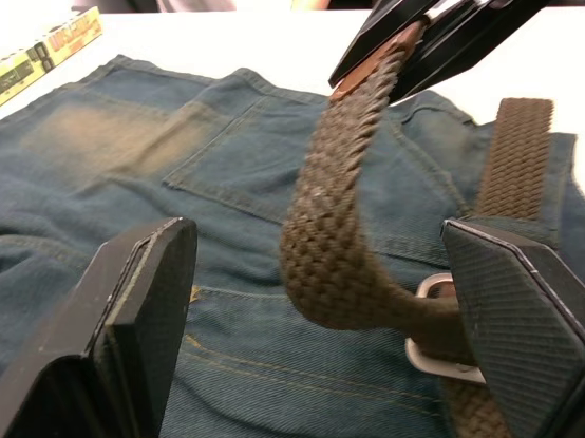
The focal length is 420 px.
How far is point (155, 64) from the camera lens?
503 millimetres

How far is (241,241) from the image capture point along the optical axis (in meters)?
0.257

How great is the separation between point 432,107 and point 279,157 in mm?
131

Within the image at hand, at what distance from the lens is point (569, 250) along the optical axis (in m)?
0.227

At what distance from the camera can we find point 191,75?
459 millimetres

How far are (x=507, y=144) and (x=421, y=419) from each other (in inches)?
7.36

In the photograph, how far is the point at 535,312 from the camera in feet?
0.224

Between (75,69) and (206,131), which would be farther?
(75,69)

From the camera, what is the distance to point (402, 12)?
13.5cm

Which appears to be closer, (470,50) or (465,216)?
(470,50)

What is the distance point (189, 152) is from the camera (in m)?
0.340

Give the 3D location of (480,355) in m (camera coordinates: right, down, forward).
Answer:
(0.039, 0.029, 0.086)

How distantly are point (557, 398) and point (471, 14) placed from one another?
120 millimetres

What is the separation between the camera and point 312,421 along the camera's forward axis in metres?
0.175

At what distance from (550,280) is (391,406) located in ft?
0.420

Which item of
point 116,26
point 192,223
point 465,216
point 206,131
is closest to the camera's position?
point 192,223

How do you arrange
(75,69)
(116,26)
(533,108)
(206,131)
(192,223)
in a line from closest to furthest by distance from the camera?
1. (192,223)
2. (533,108)
3. (206,131)
4. (75,69)
5. (116,26)

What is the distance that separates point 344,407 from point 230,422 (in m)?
0.050

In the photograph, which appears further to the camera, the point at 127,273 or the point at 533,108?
the point at 533,108

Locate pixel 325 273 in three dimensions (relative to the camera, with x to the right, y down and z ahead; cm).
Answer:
(0.8, 1.4, 10.5)

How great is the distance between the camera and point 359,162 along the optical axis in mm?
105

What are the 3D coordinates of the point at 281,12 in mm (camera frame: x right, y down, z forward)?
(-18, -310, 625)

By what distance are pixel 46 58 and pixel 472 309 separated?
0.578 meters
